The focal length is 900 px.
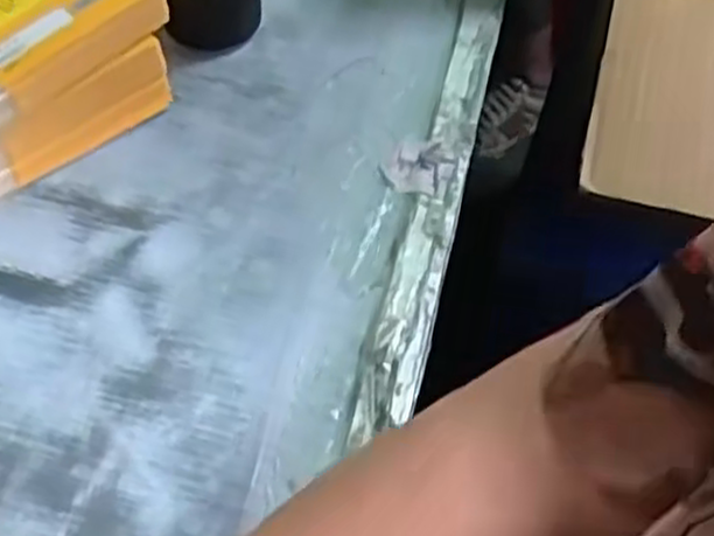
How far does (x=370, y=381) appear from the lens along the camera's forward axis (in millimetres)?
435

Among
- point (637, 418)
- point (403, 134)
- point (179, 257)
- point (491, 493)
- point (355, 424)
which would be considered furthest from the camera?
point (403, 134)

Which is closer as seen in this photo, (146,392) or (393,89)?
(146,392)

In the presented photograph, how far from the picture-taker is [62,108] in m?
0.477

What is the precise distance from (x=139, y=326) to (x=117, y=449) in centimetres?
6.2

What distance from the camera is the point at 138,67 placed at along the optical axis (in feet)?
1.632

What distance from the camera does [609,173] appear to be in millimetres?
502

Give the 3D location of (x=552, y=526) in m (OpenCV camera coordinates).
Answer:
(0.064, 0.084, 0.306)

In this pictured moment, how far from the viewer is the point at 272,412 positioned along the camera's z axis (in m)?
0.425

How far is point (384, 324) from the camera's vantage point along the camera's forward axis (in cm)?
45.3

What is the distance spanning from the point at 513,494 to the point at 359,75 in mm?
313

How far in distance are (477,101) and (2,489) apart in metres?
0.335

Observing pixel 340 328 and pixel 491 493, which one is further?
pixel 340 328

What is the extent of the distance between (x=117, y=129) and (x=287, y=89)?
10.4 cm

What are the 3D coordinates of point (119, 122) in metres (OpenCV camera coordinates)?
(-0.136, -0.084, 0.507)

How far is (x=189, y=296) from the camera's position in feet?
1.506

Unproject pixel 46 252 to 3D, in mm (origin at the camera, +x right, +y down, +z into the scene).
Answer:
(-163, -9, 473)

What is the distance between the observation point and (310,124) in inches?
20.89

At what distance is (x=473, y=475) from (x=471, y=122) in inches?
10.88

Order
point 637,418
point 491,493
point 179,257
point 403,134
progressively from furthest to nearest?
point 403,134 > point 179,257 > point 491,493 > point 637,418

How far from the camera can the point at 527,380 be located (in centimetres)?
31.0

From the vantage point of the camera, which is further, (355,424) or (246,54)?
(246,54)

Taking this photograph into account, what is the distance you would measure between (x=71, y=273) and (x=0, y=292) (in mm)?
35
